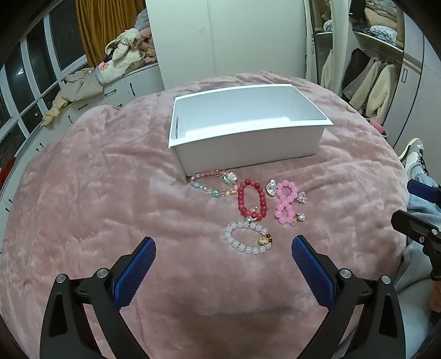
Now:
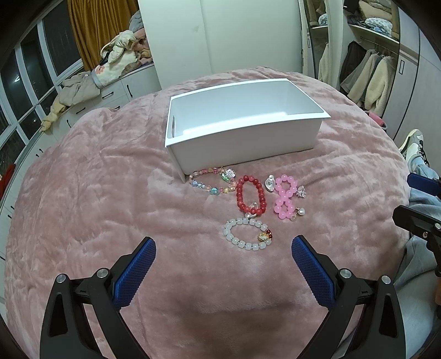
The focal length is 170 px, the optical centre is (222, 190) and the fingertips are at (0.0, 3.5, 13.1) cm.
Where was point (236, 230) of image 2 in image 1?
[237, 234]
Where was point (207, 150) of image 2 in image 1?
[210, 153]
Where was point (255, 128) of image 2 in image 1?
[258, 133]
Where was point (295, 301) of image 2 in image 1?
[294, 305]
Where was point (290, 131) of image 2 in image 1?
[293, 138]
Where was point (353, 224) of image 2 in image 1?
[352, 231]
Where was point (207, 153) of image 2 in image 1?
[210, 156]
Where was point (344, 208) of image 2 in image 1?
[344, 215]
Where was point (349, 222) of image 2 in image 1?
[348, 229]
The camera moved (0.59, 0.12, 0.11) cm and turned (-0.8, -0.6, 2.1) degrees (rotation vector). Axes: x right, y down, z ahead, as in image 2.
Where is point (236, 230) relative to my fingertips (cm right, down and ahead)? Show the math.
In image 1: (237, 234)
Lens distortion: small
With the camera's turn undone = (237, 234) rotated by (0.8, 0.6, -2.1) degrees = (240, 231)
Parallax in x = 240 - 236 = 4 px, too small to triangulate
Depth ~ 24.7 cm
Right of the camera ~ 2.2 cm
Down from the camera ~ 6.0 cm
From the fingertips = (right, down, depth) - fingertips = (2.2, 6.0, 24.7) - (0.0, 3.5, 13.1) = (2.2, 2.5, 11.6) cm
Is that point where the fingertips would close? no
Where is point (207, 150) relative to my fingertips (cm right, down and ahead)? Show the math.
In image 1: (210, 153)
Lens distortion: small
With the camera's turn undone = (210, 153) rotated by (0.8, 0.6, -2.1) degrees = (210, 151)
Parallax in x = 210 - 207 = 3 px, too small to triangulate
Depth ~ 28.0 cm
Right of the camera = (x - centre x) * depth / focal length = (207 - 222) * 28.0 / 170 = -2.5 cm
Down from the camera = (y - centre y) * depth / focal length = (150 - 190) * 28.0 / 170 = -6.6 cm
From the fingertips = (right, down, depth) - fingertips = (-2.5, -6.6, 28.0) - (0.0, 3.5, 13.1) = (-2.5, -10.1, 14.9) cm
Is that point where the fingertips would close? no
